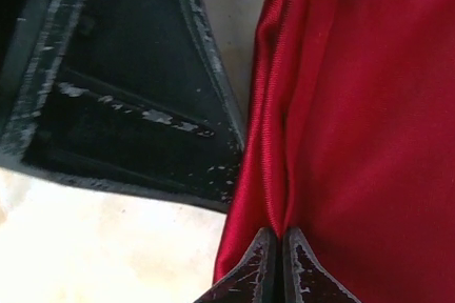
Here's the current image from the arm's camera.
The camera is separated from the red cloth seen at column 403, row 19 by 14.3 cm.
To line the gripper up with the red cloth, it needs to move 3.9 cm to the right.
